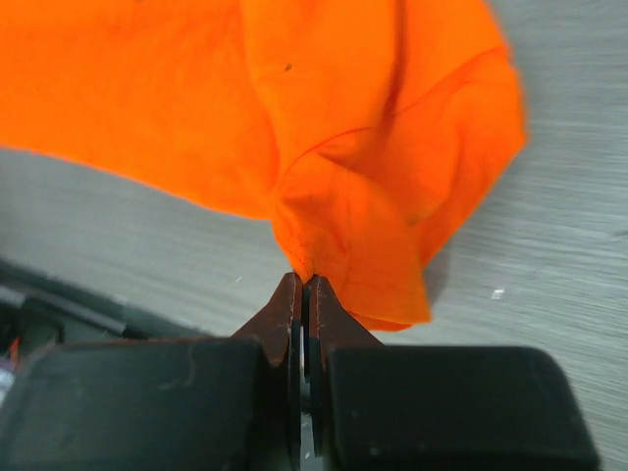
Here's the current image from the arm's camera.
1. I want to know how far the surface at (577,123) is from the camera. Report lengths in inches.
8.1 inches.
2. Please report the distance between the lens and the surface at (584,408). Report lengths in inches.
9.1 inches.
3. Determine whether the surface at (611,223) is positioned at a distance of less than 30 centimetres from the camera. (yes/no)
Yes.
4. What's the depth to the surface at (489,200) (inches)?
9.1 inches.
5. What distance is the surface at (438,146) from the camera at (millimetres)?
222 millimetres.
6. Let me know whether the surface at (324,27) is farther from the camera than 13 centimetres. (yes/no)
Yes.
